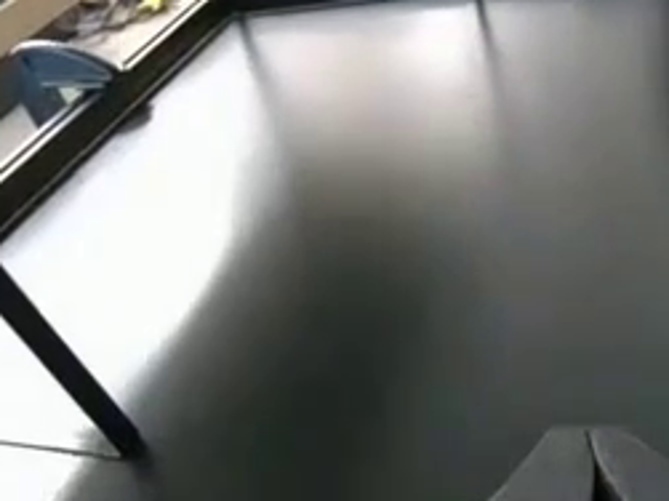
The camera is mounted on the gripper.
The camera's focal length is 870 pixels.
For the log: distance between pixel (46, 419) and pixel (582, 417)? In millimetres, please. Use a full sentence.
Pixel (46, 419) and pixel (582, 417) are 222 millimetres apart.

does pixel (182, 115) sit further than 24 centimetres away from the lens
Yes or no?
Yes

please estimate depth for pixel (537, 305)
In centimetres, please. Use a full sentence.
Looking through the camera, pixel (537, 305) is about 31.6 centimetres away.

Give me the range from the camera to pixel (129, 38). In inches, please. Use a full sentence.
Pixel (129, 38) lies at roughly 26.4 inches from the camera.

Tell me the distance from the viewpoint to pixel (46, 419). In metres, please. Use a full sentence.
Measured from the camera, pixel (46, 419) is 0.375 metres away.

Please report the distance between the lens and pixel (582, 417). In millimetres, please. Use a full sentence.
The range from the camera to pixel (582, 417) is 265 millimetres.

